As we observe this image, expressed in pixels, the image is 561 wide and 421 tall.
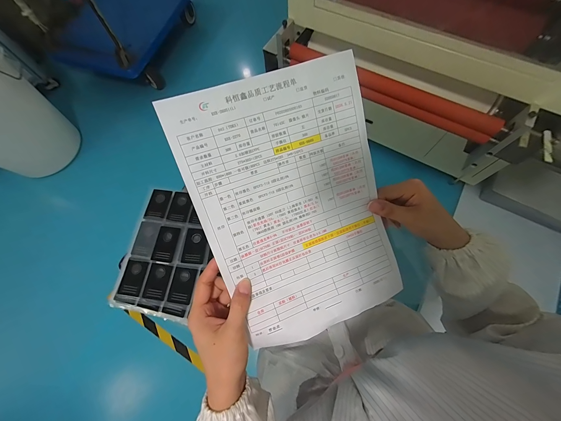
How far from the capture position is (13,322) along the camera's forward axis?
4.555 feet

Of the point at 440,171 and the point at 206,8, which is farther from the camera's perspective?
the point at 206,8

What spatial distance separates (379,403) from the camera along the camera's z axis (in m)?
0.225

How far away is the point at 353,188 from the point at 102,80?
81.87 inches

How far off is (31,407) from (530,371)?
1950 millimetres

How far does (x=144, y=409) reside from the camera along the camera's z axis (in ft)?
5.206

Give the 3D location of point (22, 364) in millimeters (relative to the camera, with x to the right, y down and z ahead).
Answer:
(-1389, 829, 1291)

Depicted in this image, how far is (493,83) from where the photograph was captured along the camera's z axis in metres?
0.378

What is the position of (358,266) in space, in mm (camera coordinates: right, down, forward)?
(97, 69, 298)

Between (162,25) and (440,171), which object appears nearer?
(440,171)

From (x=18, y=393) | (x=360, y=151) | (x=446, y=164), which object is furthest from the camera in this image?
(x=18, y=393)

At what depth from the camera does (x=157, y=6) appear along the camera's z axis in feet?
4.440

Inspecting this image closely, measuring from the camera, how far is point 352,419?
0.218m

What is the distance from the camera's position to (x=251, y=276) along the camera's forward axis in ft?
0.906

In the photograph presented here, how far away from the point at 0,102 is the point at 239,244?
60.76 inches

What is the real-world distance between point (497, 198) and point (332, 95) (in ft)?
3.960

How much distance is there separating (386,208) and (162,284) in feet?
1.792

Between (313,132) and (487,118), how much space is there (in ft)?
1.140

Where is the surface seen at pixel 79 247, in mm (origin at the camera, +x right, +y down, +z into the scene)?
(-1489, 272, 1781)

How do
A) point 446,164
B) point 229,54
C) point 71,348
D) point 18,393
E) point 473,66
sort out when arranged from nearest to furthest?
1. point 473,66
2. point 446,164
3. point 18,393
4. point 71,348
5. point 229,54

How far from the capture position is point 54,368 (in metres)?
1.377

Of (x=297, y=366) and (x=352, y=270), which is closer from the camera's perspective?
(x=352, y=270)

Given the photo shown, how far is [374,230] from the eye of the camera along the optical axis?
0.307m
